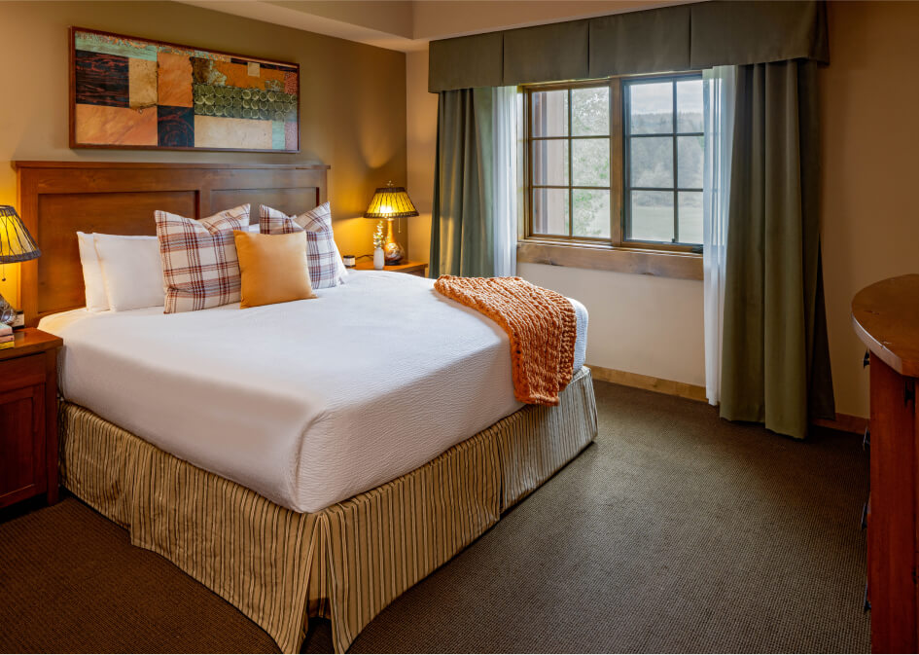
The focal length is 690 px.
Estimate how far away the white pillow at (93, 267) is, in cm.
307.8
